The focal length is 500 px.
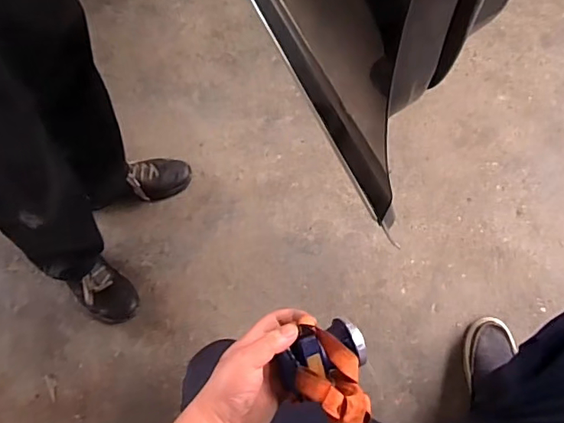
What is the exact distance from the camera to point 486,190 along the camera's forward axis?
3.700ft

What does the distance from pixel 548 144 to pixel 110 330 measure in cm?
106.4

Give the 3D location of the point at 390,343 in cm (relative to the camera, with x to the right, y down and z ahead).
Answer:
(21.9, 26.5, 99.0)

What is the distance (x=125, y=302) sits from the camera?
1.02m

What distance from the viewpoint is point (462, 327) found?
99.8cm

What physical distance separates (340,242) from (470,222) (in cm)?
29.2

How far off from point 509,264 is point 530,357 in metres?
0.47

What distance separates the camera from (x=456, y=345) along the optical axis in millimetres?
985

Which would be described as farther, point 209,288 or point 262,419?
point 209,288

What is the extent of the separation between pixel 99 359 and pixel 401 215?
69.4 cm

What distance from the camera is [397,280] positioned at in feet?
3.44

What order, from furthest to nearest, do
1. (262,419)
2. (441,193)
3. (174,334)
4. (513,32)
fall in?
(513,32), (441,193), (174,334), (262,419)

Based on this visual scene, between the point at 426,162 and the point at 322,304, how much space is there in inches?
16.24

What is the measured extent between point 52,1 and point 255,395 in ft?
1.88

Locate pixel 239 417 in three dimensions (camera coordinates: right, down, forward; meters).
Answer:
(-0.041, 0.200, 0.481)

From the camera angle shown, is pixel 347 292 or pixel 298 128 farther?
pixel 298 128

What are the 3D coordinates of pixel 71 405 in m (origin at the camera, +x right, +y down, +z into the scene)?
(-0.399, 0.371, 0.966)

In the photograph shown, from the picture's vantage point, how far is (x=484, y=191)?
1.13 m

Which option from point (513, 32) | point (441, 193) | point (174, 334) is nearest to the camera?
point (174, 334)

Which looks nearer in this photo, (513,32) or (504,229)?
(504,229)

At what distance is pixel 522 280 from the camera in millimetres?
1035

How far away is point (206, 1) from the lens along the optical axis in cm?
138.7

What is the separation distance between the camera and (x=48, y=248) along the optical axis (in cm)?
84.8
